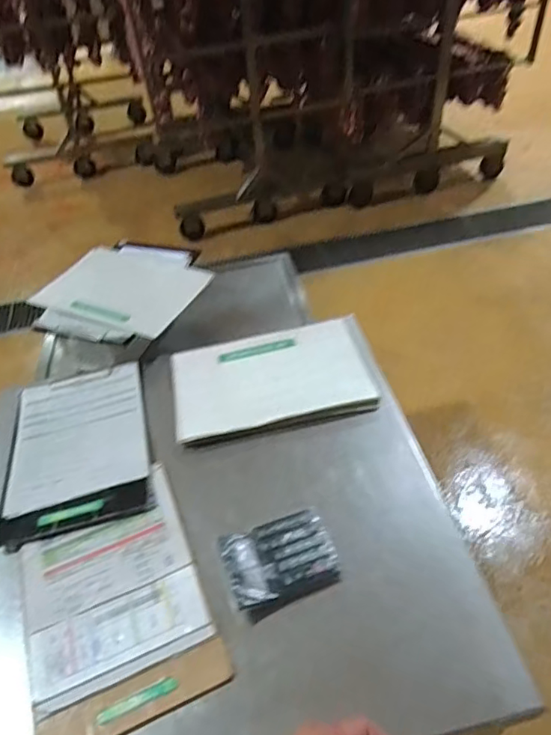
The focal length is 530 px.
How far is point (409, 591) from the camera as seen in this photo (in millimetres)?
661

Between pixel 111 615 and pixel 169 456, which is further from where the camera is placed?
pixel 169 456

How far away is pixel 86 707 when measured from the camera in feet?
2.011

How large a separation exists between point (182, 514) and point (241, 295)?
700mm

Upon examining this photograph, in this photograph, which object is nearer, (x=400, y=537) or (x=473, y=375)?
(x=400, y=537)

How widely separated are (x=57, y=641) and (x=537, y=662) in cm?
121.9

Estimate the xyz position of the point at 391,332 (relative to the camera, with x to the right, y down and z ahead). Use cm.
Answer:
(52.1, -15.7, 239.5)

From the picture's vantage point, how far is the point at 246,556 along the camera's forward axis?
2.279ft

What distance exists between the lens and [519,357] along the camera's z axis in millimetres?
2240

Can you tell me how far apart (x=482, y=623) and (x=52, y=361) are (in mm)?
997

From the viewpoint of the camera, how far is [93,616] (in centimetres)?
68.1

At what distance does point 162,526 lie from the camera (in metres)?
0.755

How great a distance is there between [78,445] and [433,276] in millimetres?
2112

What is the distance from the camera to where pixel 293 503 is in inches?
30.55

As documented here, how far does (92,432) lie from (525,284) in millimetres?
2256

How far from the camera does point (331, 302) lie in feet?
8.209

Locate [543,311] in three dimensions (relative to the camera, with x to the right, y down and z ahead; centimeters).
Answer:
(121.2, -25.2, 239.9)

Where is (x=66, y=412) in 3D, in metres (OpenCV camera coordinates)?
(-0.377, 0.080, 0.957)

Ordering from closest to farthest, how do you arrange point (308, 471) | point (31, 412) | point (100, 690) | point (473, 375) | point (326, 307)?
point (100, 690) < point (308, 471) < point (31, 412) < point (473, 375) < point (326, 307)

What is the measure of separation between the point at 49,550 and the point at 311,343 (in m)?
0.548

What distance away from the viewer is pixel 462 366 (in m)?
2.230

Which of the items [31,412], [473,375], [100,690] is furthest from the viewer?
[473,375]

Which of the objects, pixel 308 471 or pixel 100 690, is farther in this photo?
pixel 308 471
